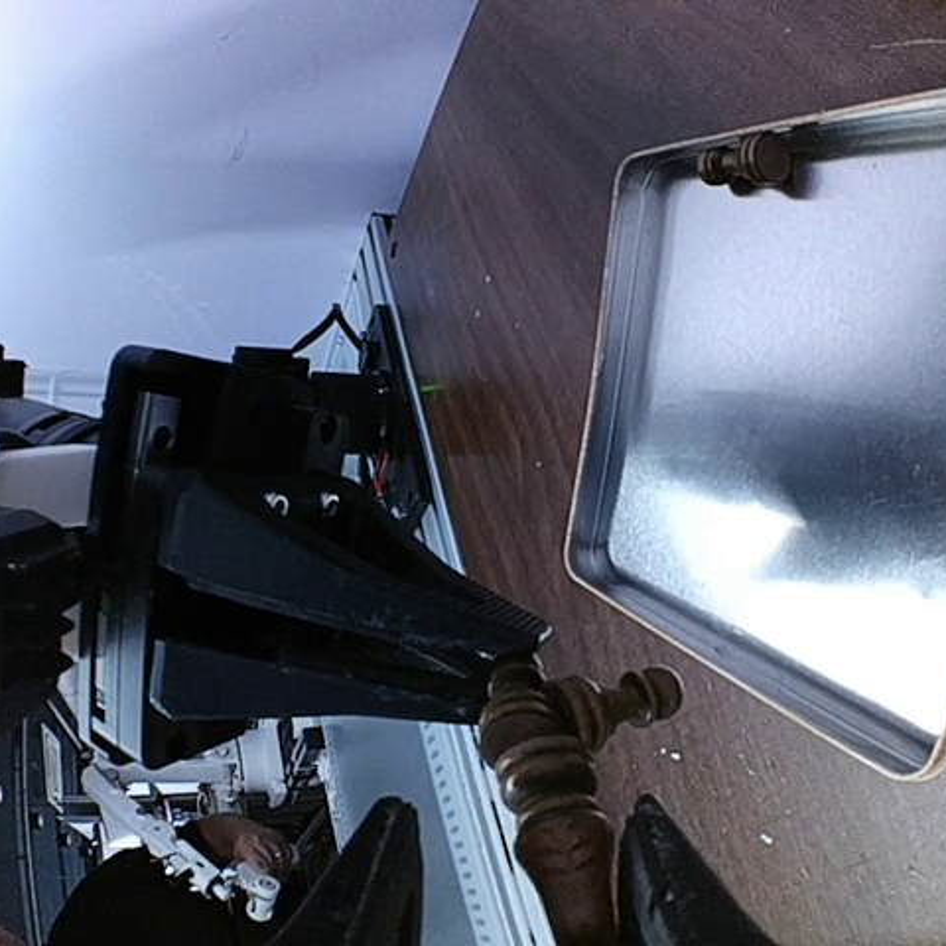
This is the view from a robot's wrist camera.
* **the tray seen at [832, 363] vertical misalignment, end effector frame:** up by 4.5 cm
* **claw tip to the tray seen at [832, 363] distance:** 14.7 cm
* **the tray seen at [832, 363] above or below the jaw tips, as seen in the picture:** above
